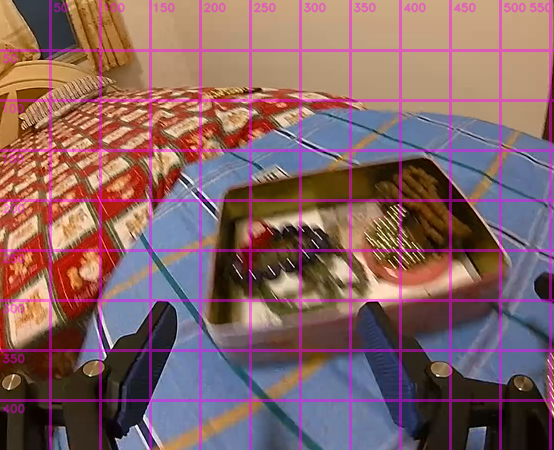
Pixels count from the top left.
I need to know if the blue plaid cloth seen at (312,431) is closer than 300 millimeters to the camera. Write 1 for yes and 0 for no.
1
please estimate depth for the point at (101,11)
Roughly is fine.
about 1450 millimeters
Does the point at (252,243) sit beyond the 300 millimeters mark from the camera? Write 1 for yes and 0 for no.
0
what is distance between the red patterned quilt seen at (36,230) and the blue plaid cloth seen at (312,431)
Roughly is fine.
about 468 millimeters
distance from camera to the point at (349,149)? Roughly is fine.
about 362 millimeters
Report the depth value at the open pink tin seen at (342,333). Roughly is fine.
about 169 millimeters
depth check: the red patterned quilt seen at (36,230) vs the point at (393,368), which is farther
the red patterned quilt seen at (36,230)
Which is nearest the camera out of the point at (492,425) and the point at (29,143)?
the point at (492,425)
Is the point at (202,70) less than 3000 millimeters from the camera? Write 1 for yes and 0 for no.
1
